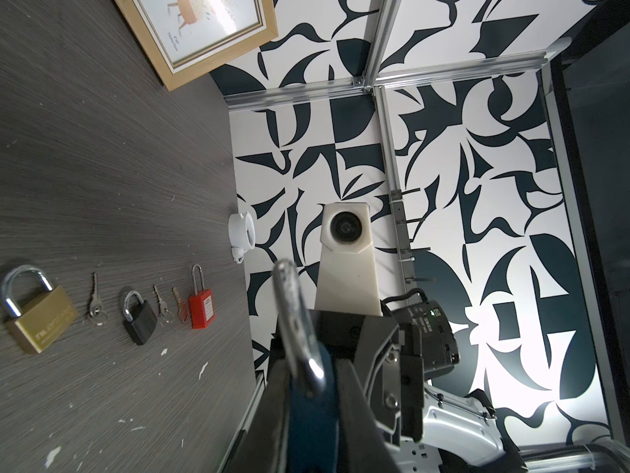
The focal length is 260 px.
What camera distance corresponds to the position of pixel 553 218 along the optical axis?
76.6cm

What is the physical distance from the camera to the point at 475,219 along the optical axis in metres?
0.77

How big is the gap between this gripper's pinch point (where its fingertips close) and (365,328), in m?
0.07

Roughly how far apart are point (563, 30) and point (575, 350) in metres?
0.80

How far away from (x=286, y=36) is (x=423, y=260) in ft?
2.10

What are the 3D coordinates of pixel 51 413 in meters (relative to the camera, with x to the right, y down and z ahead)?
(-0.184, 0.115, 0.185)

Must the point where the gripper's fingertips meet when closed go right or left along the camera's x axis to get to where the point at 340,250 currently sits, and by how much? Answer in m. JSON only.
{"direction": "right", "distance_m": 0.021}

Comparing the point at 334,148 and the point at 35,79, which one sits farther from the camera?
the point at 334,148

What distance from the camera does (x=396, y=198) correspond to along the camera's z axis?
0.75 meters

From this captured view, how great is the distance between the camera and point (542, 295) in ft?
2.48

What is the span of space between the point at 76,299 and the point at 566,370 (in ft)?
3.51

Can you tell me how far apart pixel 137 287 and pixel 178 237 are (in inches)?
4.31

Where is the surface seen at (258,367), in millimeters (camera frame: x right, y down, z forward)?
(-159, 343, 754)

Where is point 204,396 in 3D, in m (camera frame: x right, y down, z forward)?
(-0.169, 0.226, 0.406)

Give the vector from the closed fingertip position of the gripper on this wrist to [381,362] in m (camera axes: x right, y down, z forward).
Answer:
(0.036, 0.012, 0.040)

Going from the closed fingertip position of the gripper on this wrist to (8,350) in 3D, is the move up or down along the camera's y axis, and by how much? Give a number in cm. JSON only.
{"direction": "down", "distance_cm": 1.8}

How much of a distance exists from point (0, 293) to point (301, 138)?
711mm

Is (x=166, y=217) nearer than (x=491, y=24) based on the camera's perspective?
Yes

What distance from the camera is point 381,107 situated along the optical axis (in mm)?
761

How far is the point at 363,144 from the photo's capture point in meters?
0.78

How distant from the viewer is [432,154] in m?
0.78

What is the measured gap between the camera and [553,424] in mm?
744

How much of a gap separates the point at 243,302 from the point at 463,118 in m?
0.79

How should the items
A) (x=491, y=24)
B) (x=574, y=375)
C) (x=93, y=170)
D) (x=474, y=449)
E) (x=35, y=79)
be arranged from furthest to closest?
(x=574, y=375)
(x=491, y=24)
(x=474, y=449)
(x=93, y=170)
(x=35, y=79)

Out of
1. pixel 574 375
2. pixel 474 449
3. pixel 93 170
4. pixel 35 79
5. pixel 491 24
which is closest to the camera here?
pixel 35 79

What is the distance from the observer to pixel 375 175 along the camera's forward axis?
0.78 meters

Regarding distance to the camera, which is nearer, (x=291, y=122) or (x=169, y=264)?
(x=169, y=264)
